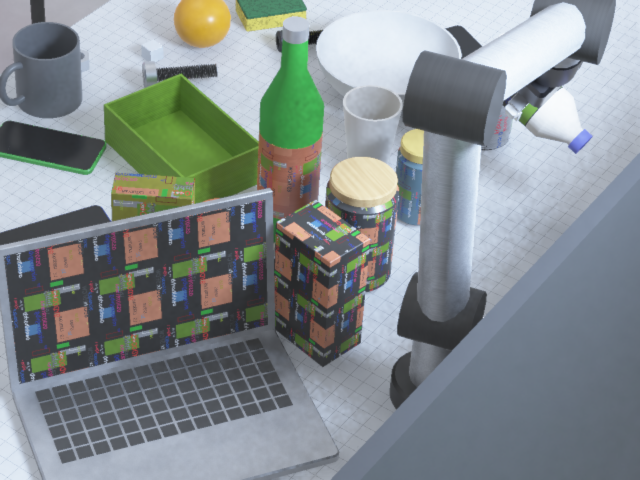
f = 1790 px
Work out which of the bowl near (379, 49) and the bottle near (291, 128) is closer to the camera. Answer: the bottle
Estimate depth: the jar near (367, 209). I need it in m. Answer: 2.05m
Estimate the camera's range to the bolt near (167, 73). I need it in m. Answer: 2.41m
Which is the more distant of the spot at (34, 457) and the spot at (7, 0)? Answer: the spot at (7, 0)
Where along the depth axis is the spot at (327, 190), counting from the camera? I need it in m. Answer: 2.08m
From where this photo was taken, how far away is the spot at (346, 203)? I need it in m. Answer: 2.05m
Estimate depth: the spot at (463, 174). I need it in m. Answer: 1.71m
